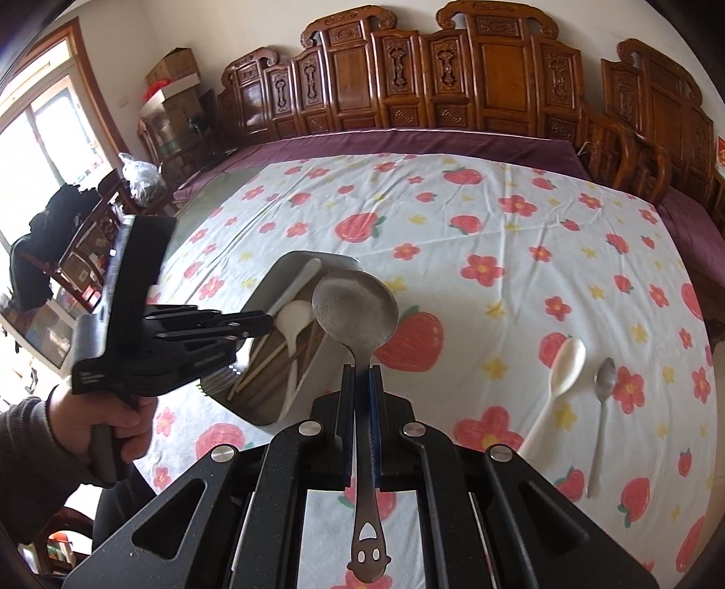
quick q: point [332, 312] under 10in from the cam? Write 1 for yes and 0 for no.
1
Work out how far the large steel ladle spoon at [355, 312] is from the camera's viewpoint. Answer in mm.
141mm
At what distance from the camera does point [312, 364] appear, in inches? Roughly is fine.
9in
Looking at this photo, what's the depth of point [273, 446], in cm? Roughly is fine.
7cm
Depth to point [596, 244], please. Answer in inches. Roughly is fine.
12in
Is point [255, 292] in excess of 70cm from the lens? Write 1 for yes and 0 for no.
0
